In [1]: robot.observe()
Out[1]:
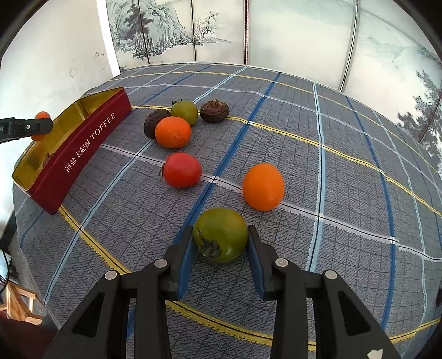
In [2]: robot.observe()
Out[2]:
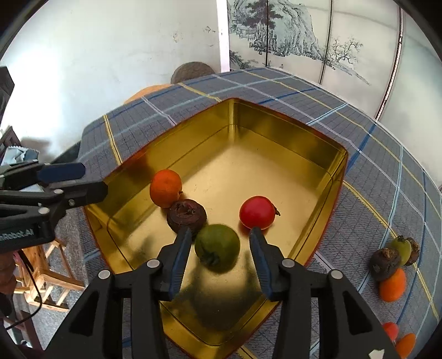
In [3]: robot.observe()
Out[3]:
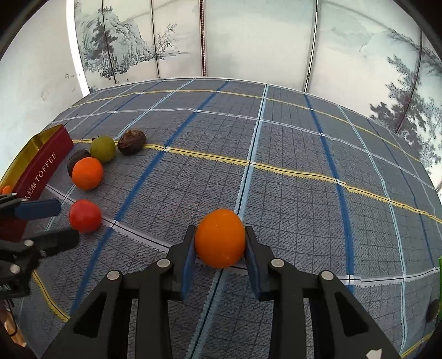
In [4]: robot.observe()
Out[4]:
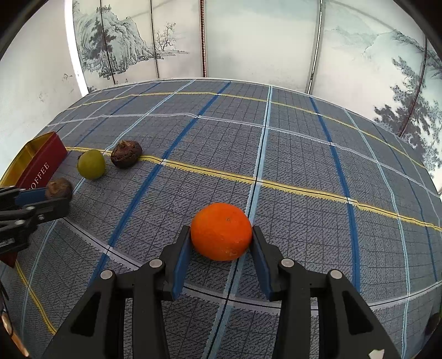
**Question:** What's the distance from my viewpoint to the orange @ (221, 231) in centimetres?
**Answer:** 9.8 centimeters

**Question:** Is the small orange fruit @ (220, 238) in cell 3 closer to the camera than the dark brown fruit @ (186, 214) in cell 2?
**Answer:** Yes

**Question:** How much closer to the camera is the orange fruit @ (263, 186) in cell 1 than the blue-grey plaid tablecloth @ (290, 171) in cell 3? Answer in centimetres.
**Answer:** 5.0 centimeters

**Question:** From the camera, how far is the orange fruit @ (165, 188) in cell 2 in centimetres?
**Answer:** 14.9 centimeters

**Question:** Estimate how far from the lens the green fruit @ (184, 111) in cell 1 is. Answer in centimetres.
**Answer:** 19.1 centimeters

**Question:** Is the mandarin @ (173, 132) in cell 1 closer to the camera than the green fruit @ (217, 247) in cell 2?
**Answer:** No

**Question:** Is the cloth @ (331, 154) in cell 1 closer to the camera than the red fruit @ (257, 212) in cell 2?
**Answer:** No

